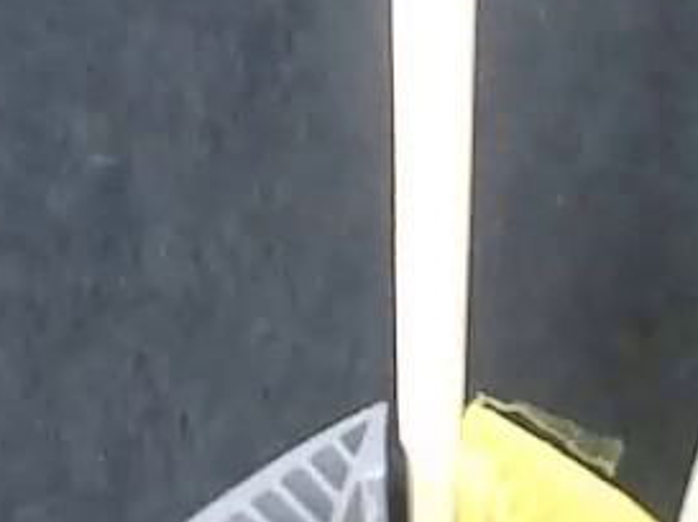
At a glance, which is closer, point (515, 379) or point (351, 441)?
point (351, 441)

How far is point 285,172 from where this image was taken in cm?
16.0

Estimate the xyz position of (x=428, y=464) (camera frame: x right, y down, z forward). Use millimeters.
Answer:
(9, 22, 127)

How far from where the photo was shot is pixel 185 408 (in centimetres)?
16.8

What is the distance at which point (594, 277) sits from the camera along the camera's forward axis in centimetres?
15.7

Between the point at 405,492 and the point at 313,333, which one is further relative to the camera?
the point at 313,333

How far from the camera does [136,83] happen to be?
0.527 feet

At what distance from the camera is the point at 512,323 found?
0.524ft

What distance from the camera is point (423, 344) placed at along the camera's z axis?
12.4 cm

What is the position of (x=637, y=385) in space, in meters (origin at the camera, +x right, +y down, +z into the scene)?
(0.040, 0.017, 0.159)

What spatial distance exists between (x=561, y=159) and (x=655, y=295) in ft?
0.075

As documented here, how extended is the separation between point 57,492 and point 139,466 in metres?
0.012

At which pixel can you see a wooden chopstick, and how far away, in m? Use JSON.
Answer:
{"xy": [438, 47], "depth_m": 0.115}

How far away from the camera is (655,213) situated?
0.506ft

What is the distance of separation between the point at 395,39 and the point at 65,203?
1.99 inches

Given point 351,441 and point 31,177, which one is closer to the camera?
point 351,441

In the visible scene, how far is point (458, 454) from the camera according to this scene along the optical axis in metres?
0.126

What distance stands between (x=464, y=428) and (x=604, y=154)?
0.047 metres
